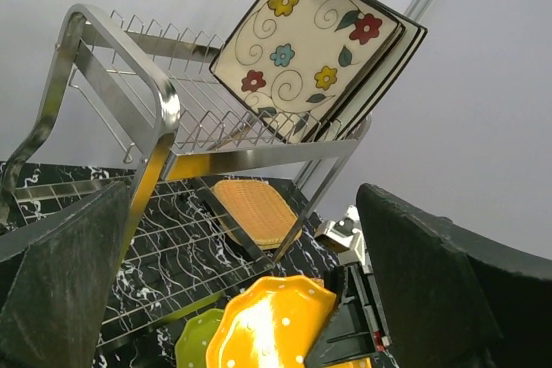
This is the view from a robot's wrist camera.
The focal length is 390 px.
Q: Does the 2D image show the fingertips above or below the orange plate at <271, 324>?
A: The fingertips appear above the orange plate at <271, 324> in the 2D image.
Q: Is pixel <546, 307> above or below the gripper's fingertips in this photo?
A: Pixel <546, 307> appears below the gripper's fingertips in the photo.
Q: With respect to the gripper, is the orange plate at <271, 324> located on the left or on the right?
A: I'd say right.
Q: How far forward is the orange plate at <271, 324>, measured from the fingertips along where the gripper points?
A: 4.5 cm from the fingertips.
